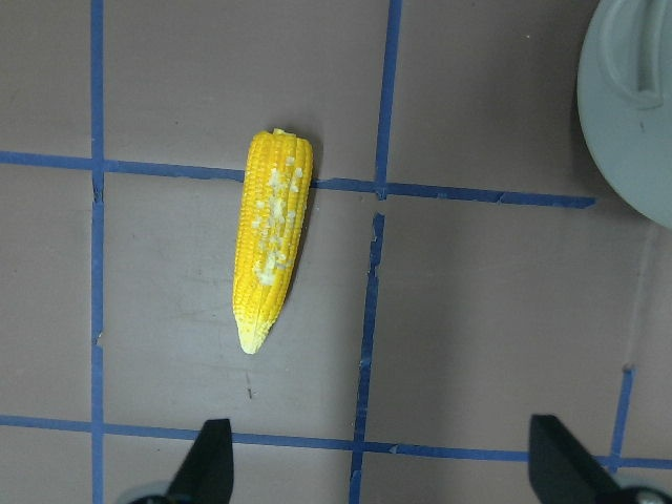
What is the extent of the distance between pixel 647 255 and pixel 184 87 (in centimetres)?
40.8

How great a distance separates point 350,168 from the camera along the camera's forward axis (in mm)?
399

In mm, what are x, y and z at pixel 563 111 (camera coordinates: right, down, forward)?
(179, -112, 390)

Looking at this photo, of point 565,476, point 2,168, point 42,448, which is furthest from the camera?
point 42,448

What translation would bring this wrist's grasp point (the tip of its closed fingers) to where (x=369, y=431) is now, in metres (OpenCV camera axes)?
(0.014, 0.104, 0.277)

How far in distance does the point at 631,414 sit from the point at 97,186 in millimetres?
505

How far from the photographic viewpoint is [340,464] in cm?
44.3

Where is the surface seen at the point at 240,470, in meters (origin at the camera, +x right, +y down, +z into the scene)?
(-0.091, 0.201, 0.444)

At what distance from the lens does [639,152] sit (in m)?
0.367

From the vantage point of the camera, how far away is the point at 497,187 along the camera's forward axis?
1.313 ft

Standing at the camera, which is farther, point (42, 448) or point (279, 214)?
point (42, 448)

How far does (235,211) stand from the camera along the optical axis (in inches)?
15.95

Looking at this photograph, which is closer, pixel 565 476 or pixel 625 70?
pixel 565 476

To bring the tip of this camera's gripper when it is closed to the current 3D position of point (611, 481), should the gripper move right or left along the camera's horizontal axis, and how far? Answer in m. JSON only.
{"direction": "right", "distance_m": 0.051}

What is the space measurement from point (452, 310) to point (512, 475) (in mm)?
169

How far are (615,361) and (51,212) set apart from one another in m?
0.500

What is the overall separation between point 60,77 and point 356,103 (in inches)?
9.30

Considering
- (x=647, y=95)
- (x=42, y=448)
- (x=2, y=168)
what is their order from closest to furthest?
(x=647, y=95) → (x=2, y=168) → (x=42, y=448)

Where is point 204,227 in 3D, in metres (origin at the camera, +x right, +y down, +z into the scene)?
(-0.114, -0.020, 0.407)

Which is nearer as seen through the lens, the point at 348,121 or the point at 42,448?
the point at 348,121

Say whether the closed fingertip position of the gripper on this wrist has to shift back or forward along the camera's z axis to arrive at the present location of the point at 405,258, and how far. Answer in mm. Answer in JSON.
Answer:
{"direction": "forward", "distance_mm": 250}

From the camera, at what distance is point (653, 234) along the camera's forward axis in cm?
40.8

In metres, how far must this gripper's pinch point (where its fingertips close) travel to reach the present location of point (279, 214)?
0.236

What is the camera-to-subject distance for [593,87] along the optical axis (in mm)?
364

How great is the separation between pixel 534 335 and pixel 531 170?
14.2 cm

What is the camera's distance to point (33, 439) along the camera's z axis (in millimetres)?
438

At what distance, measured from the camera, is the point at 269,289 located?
0.386 meters
